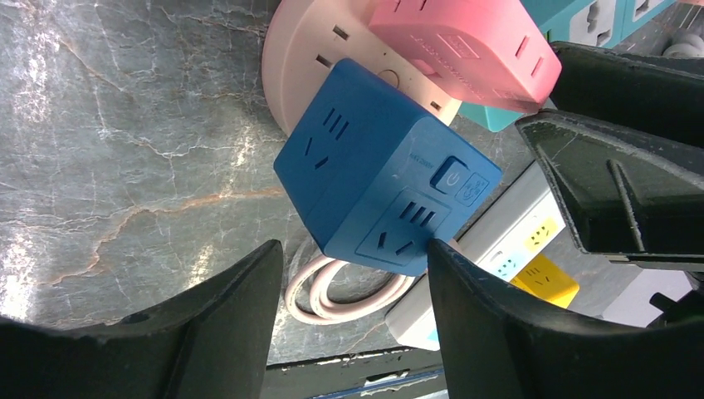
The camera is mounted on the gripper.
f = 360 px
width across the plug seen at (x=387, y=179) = 76 millimetres
